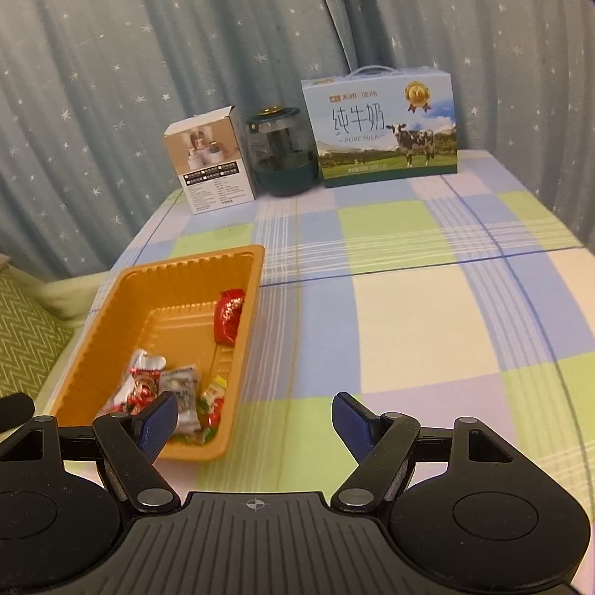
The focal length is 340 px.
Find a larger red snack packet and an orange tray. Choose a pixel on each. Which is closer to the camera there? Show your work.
Larger red snack packet: at (229, 306), depth ≈ 37.2 cm
Orange tray: at (158, 308), depth ≈ 48.6 cm
Comparison: 37.2 < 48.6
Closer: larger red snack packet
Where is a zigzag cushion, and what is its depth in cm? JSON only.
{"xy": [8, 346], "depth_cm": 87.8}
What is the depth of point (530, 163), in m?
0.625
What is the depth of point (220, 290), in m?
0.452
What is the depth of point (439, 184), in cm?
52.6
